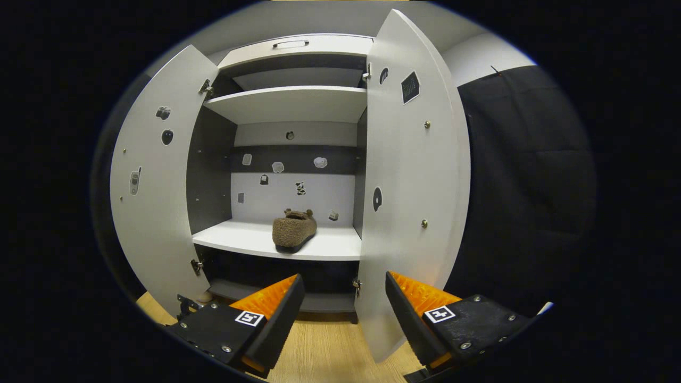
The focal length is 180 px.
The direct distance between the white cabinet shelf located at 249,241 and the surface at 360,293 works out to 13 inches.
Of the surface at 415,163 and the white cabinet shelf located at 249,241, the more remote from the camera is the white cabinet shelf located at 249,241.
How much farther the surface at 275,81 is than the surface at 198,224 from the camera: 4 inches.
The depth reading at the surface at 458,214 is 4 inches.
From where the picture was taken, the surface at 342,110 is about 20 inches away.
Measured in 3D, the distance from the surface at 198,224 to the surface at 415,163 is 23 inches.
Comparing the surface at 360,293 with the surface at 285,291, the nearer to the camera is the surface at 285,291.
